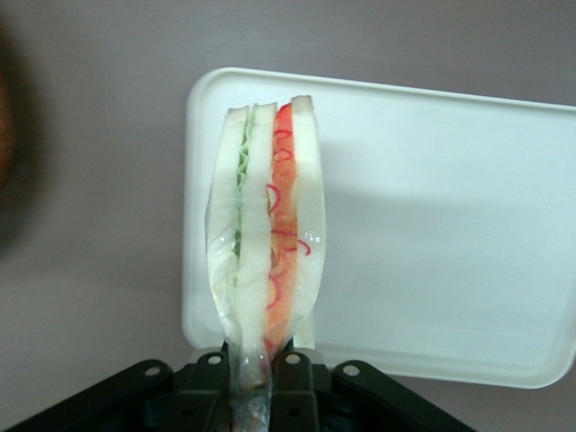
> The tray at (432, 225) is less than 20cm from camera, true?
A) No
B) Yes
A) No
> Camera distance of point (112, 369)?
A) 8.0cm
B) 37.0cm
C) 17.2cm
B) 37.0cm
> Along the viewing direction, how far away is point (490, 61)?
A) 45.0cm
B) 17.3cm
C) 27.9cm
C) 27.9cm
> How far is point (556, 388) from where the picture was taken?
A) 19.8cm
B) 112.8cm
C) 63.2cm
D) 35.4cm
D) 35.4cm
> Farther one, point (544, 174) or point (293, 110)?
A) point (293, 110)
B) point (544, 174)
B) point (544, 174)
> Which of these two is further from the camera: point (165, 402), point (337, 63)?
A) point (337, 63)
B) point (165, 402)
A) point (337, 63)
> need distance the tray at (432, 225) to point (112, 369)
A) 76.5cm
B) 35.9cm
B) 35.9cm
